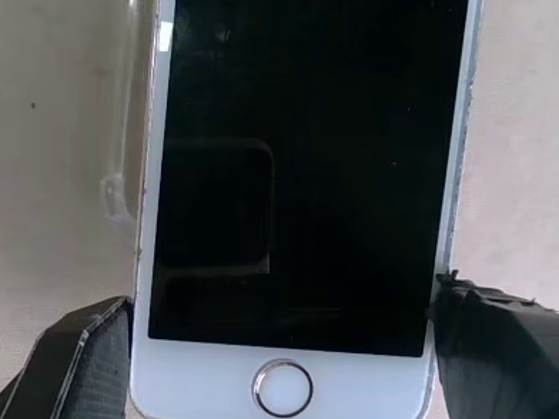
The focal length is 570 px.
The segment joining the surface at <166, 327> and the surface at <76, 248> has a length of 1in.
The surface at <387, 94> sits 4in from the camera.
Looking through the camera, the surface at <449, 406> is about 4in away.
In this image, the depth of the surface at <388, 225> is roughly 4in.
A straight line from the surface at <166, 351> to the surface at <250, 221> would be 1in long.
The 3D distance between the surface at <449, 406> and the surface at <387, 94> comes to 2in.
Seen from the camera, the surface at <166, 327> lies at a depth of 4in.
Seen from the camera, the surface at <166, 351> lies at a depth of 4in.
